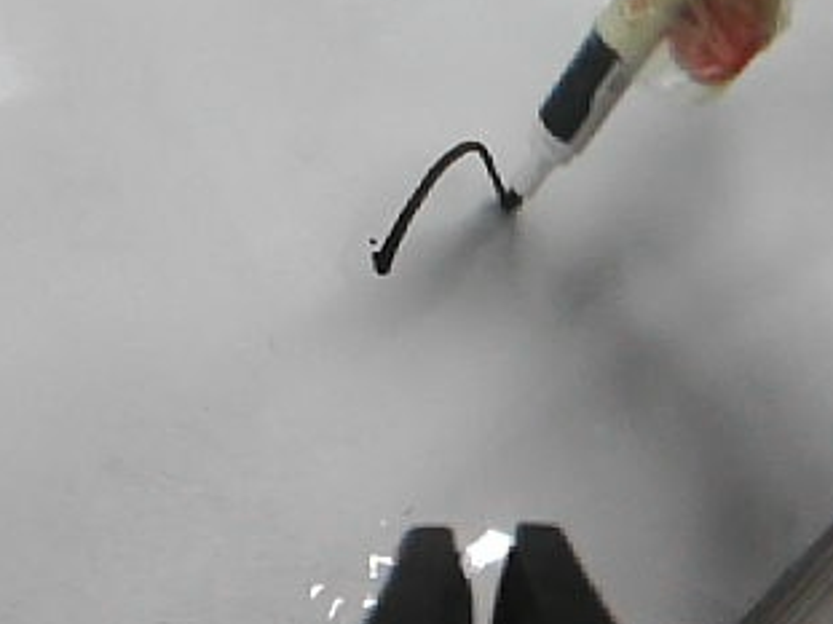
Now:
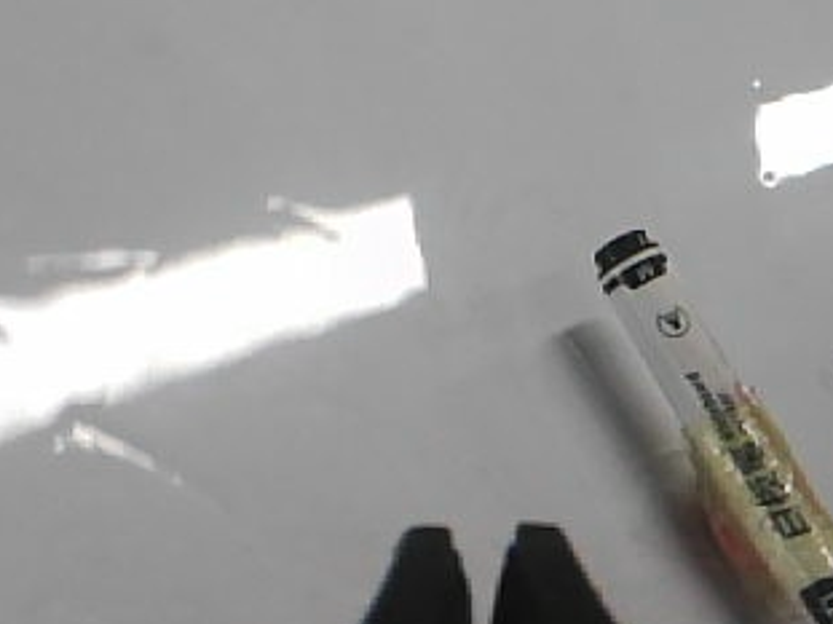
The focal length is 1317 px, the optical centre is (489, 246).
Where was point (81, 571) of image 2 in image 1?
out of view
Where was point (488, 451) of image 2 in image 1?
out of view
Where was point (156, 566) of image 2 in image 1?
out of view
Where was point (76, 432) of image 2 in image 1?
out of view
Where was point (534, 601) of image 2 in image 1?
on the gripper
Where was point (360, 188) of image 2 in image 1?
out of view
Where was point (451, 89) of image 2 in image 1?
out of view
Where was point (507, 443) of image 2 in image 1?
out of view
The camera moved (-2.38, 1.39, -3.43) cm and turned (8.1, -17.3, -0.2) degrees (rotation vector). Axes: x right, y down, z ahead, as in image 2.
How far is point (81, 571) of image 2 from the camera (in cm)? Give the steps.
In image 1: out of view, so can't triangulate
Estimated depth ≈ 24.8 cm
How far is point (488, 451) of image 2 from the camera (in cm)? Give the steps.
In image 1: out of view, so can't triangulate
Estimated depth ≈ 28.7 cm
